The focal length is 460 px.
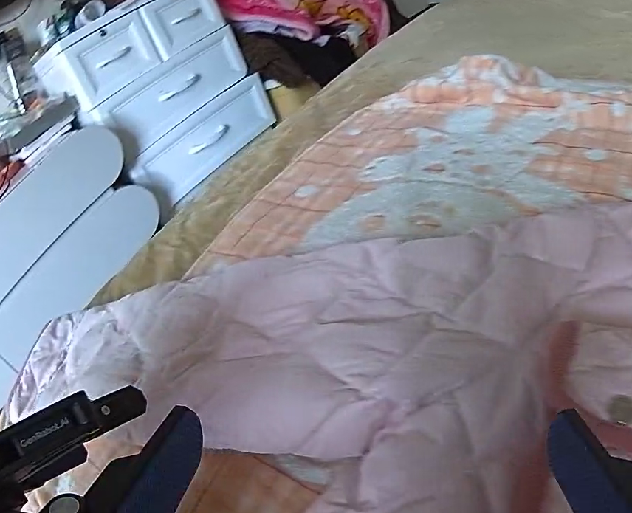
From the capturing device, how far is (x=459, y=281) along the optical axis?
29.0 centimetres

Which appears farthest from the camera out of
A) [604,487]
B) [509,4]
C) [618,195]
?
[509,4]

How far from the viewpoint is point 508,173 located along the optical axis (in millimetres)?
413

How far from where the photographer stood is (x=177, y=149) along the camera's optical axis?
129.5 centimetres

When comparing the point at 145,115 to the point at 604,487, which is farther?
the point at 145,115

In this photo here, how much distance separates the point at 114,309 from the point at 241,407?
0.776 feet

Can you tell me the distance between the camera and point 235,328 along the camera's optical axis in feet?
1.095

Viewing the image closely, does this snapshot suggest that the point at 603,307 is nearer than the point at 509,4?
Yes

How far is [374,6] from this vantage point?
5.928ft

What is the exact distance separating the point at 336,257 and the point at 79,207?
0.930m

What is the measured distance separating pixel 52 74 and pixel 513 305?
52.02 inches

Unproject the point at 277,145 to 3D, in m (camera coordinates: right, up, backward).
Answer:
(-0.057, 0.159, -0.640)

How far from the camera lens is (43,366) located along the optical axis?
43.1cm

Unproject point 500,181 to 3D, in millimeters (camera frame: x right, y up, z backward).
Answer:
(175, 75, -406)

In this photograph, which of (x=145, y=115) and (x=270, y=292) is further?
(x=145, y=115)

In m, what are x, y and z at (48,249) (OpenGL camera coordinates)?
(-0.665, 0.028, -0.981)

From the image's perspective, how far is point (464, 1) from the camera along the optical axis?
1058 mm

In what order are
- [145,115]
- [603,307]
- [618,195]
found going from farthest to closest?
[145,115] → [618,195] → [603,307]

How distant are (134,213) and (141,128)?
0.251 metres

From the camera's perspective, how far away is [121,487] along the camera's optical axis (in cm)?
7.7

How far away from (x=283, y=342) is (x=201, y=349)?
7.1 cm

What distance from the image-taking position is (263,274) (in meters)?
0.371

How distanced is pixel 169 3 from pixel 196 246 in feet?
3.449
